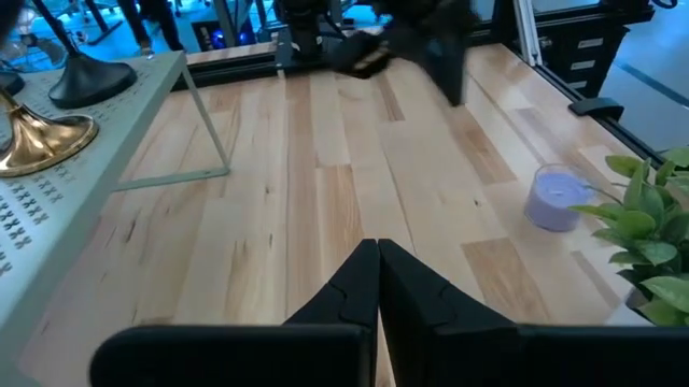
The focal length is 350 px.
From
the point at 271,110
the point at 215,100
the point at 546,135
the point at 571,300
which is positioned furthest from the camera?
the point at 215,100

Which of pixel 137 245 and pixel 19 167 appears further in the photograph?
pixel 137 245

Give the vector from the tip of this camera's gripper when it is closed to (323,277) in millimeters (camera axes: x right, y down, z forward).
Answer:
(-31, 54, 206)

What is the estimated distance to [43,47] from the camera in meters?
3.203

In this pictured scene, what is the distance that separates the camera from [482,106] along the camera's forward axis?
498mm

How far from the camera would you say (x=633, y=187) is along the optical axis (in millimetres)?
194

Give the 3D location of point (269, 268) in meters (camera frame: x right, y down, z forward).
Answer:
(-0.073, 0.067, 0.331)

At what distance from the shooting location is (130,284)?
33.4 centimetres

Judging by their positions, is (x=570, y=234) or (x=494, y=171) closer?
(x=570, y=234)

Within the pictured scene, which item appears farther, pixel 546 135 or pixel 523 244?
pixel 546 135

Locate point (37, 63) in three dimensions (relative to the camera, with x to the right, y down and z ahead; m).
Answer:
(-2.869, -1.239, 3.199)

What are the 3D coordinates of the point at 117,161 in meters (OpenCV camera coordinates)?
(-0.147, -0.023, 0.222)

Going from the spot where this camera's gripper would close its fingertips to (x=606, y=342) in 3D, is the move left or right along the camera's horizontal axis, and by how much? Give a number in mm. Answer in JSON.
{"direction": "right", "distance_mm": 16}

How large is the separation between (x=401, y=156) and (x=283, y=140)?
0.169 meters

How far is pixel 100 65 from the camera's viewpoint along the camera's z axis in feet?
0.954

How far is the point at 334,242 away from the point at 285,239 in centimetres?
5.1

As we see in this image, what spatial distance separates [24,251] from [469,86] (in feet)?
1.822

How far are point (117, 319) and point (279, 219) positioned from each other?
17.1 cm

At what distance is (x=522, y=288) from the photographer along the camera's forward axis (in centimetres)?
28.6

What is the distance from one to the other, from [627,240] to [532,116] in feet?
1.076

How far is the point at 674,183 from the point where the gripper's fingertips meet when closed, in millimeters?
169

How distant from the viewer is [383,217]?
0.362 m

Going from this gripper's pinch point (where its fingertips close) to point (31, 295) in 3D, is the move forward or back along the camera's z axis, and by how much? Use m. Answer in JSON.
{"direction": "forward", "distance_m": 0.040}

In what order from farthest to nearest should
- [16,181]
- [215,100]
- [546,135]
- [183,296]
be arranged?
[215,100]
[546,135]
[183,296]
[16,181]

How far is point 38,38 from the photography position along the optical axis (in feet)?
10.382

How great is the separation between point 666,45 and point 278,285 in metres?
3.294

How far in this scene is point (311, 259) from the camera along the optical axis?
1.093ft
